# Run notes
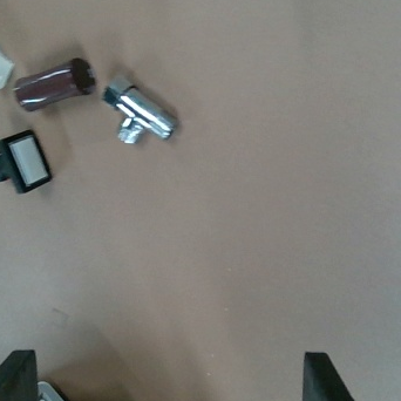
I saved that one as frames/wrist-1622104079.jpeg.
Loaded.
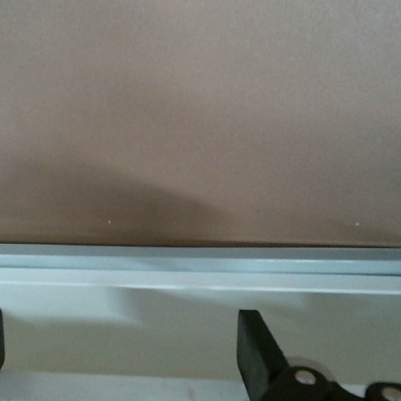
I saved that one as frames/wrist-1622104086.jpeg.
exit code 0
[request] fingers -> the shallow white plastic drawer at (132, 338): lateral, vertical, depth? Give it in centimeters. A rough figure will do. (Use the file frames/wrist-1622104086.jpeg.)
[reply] 0 centimeters to the right, 2 centimeters down, 4 centimeters forward
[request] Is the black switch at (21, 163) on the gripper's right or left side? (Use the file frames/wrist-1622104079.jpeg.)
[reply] Left
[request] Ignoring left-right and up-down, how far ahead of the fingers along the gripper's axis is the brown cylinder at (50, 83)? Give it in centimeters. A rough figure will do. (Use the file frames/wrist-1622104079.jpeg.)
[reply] ~20 centimeters
